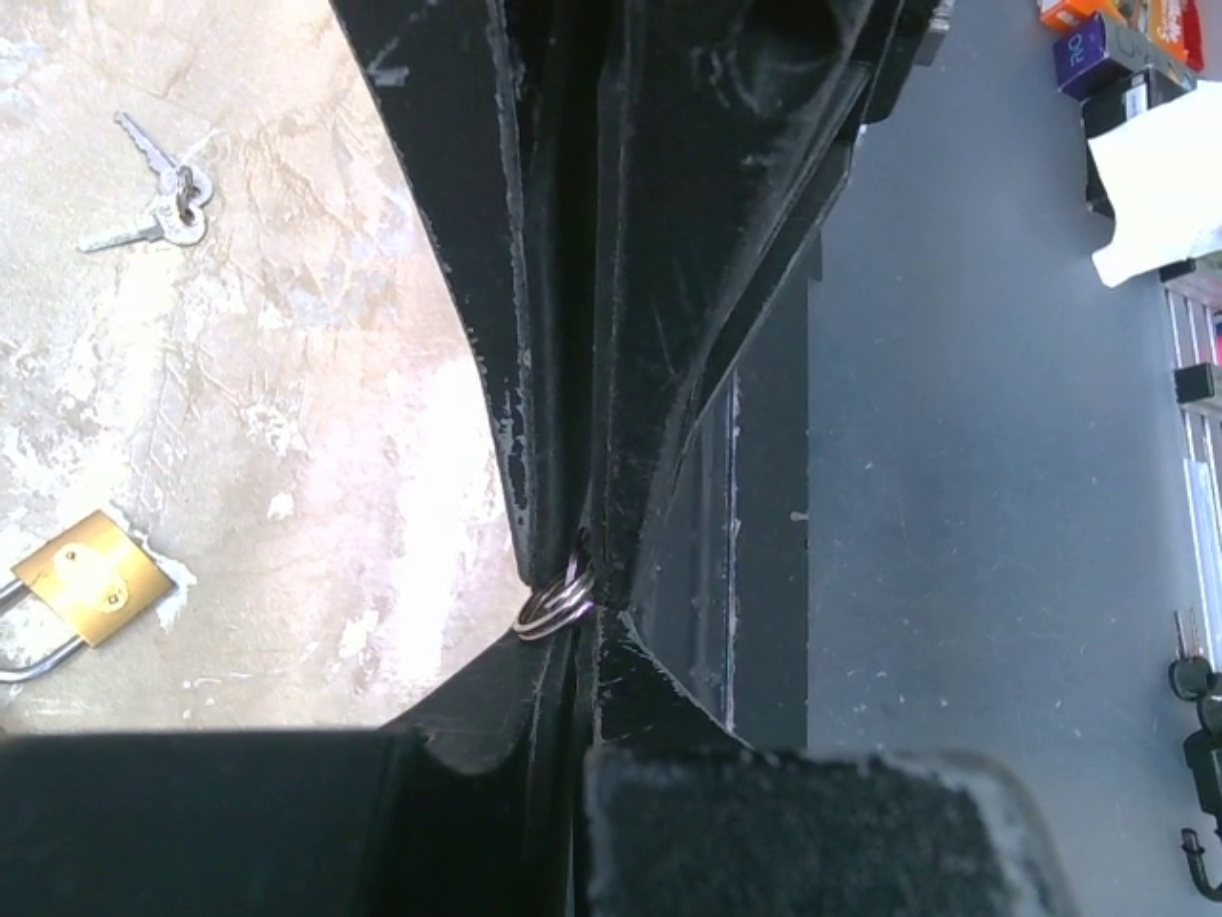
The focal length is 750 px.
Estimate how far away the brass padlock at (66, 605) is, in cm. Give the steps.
Real span ≈ 3.6 cm
Edge pixels: (30, 555), (95, 645)
Span in pixels = √((95 - 30)² + (645 - 555)²) = 111 px
Distance = focal length · real span / span in pixels = 750 · 3.6 / 111 = 24.3 cm
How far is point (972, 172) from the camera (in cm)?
54.2
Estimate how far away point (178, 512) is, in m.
0.275
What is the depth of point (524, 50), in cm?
6.4
